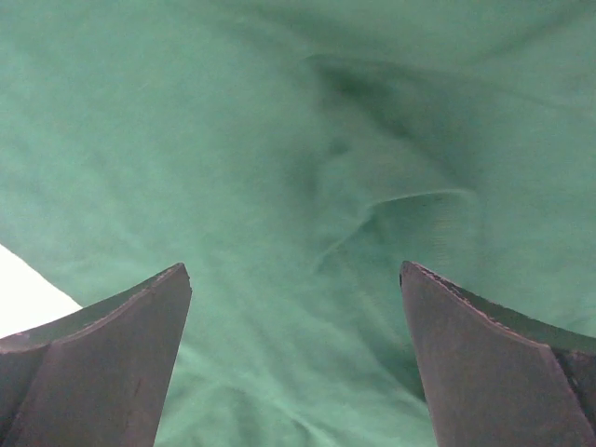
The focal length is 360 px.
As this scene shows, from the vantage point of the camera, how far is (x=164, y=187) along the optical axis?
248mm

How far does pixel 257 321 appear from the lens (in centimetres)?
24.9

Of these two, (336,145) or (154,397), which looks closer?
(154,397)

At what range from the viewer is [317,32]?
8.18 inches

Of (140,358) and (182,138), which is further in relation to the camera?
(182,138)

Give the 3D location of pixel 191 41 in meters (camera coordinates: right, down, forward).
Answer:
(-0.067, -0.117, 0.225)

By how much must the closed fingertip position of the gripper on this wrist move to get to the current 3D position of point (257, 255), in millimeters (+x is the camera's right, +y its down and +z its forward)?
(-26, 0, 92)

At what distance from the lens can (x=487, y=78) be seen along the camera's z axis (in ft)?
0.63

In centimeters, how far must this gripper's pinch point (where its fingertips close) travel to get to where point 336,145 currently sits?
9.8

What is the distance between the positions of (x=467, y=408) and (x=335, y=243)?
141 millimetres

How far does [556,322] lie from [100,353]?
0.760 feet

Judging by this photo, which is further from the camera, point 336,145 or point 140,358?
point 336,145

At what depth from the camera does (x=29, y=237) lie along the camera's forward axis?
28.4 cm

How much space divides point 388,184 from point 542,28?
0.356ft

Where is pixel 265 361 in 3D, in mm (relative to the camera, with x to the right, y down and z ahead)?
(-23, 93, 253)

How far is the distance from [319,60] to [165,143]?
0.11 m

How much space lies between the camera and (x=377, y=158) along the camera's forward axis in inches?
8.38

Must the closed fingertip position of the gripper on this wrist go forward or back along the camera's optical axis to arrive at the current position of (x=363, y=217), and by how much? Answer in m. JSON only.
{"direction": "forward", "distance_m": 0.071}

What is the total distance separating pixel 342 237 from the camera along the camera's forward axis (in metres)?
0.23

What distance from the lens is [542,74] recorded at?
0.19m

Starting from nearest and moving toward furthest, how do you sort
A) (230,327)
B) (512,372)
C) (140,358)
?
(512,372)
(140,358)
(230,327)

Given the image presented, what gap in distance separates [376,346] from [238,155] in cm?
15.1

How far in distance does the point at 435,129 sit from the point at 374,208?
5.5cm

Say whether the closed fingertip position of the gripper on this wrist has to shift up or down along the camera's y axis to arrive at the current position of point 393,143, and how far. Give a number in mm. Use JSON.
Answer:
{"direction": "up", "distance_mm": 66}

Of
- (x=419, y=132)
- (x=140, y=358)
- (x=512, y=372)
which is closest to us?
(x=512, y=372)

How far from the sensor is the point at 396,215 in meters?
0.22

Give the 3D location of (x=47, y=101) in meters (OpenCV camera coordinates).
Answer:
(-0.180, -0.091, 0.257)
